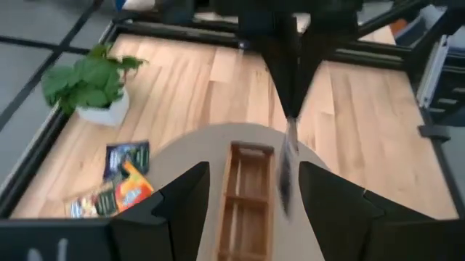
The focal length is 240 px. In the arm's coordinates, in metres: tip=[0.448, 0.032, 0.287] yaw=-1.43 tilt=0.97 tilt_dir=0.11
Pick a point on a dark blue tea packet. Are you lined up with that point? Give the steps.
Dark blue tea packet: at (133, 151)
Where the gripper would land if it went straight down: (233, 260)
Offset right in the image ≈ -0.180 m
Offset up in the image ≈ 0.169 m
Image right, in the arm's axes = (cos(yaw), sin(yaw)) = (cos(-1.43), sin(-1.43)) = (0.140, -0.990)
Image up, in the arm's axes = (-sin(yaw), cos(yaw)) = (0.990, 0.140)
Move = offset right × image right + offset up × image up = -0.180 × (0.140, -0.990) + 0.169 × (0.990, 0.140) = (0.142, 0.202) m
Goal = tip + move = (0.448, 0.032) + (0.142, 0.202) = (0.590, 0.234) m
Length of the move = √(0.142² + 0.202²) = 0.247 m
Lined up (within 0.02 m)? 0.247 ≥ 0.02, so no
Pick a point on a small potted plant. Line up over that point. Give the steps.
Small potted plant: at (83, 86)
Where the gripper would land if it went straight down: (233, 260)
Offset right in the image ≈ -0.229 m
Offset up in the image ≈ 0.209 m
Image right, in the arm's axes = (cos(yaw), sin(yaw)) = (cos(-1.43), sin(-1.43)) = (0.140, -0.990)
Image up, in the arm's axes = (-sin(yaw), cos(yaw)) = (0.990, 0.140)
Move = offset right × image right + offset up × image up = -0.229 × (0.140, -0.990) + 0.209 × (0.990, 0.140) = (0.175, 0.256) m
Goal = tip + move = (0.448, 0.032) + (0.175, 0.256) = (0.623, 0.288) m
Length of the move = √(0.175² + 0.256²) = 0.310 m
Lined up before the move (within 0.02 m)? 0.310 ≥ 0.02, so no
